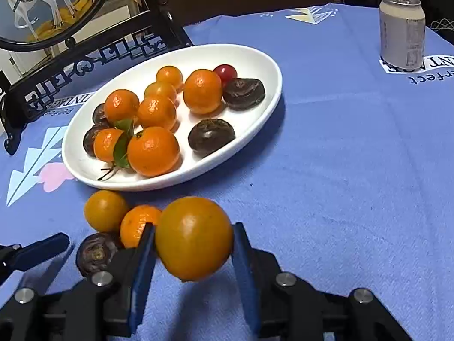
Which is the closer of the two, the blue tablecloth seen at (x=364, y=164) or the stand? Tell me briefly.
=> The blue tablecloth is nearer the lens.
I'm about to grab the smooth round orange. How wide is it? Tell me briefly.
=> About 3.4 centimetres, judging by the image.
In terms of distance to the camera, which is greater: the smooth round orange or the can? Tell me briefly.
=> The can is further.
